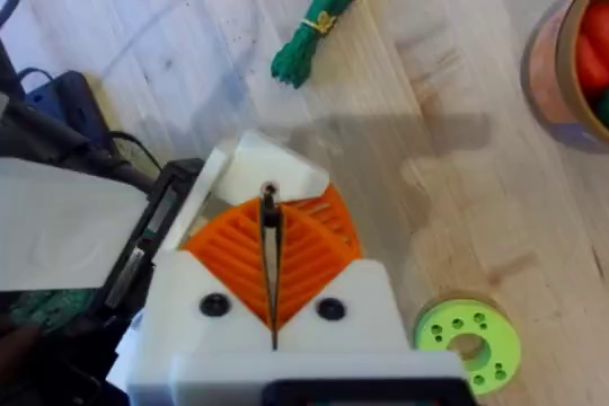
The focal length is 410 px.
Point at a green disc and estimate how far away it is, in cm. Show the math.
Position in the image: (460, 317)
Edges: (431, 309), (514, 374)
Size in the image = √((514 − 431)² + (374 − 309)²) = 105 px
Real size ≈ 9.0 cm
Depth = focal length × real size ÷ size in the image = 410 × 9.0 ÷ 105 = 35.1 cm
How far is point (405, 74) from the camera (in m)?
0.37
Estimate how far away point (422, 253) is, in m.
0.39
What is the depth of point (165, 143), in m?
0.42
